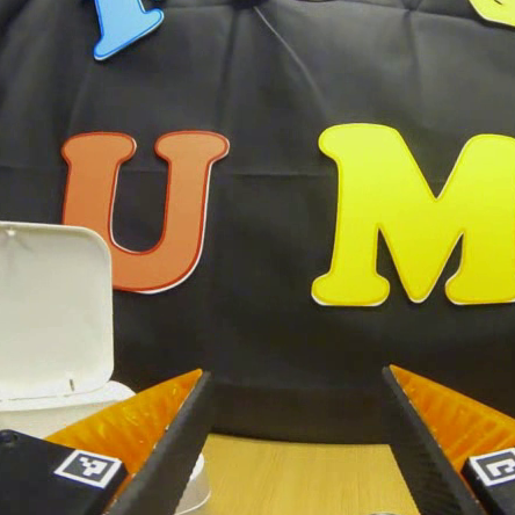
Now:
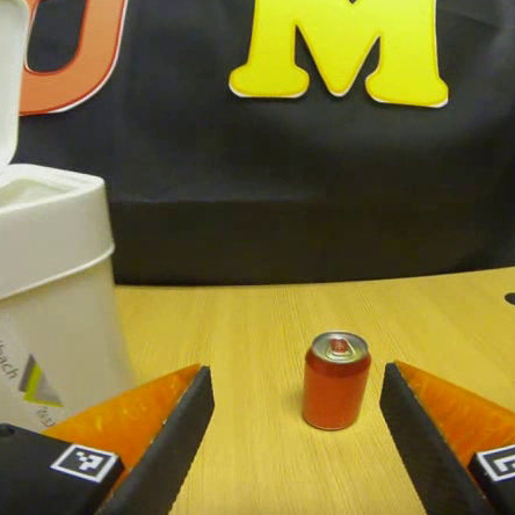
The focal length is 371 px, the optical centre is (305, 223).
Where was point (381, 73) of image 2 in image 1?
[461, 275]
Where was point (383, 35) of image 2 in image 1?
[466, 233]
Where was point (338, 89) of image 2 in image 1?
[418, 296]
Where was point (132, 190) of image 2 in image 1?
[220, 373]
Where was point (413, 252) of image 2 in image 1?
hidden
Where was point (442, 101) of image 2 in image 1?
out of view
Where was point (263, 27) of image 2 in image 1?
[346, 231]
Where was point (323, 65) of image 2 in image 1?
[404, 271]
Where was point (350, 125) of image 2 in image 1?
[430, 326]
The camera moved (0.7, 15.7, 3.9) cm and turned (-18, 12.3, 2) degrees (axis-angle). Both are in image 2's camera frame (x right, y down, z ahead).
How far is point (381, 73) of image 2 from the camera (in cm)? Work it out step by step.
Same point in image 1: (461, 275)
Lens distortion: too large to triangulate
Depth: about 50.1 cm
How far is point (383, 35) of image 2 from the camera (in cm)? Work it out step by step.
Same point in image 1: (466, 233)
Lens distortion: too large to triangulate
Depth: about 48.4 cm
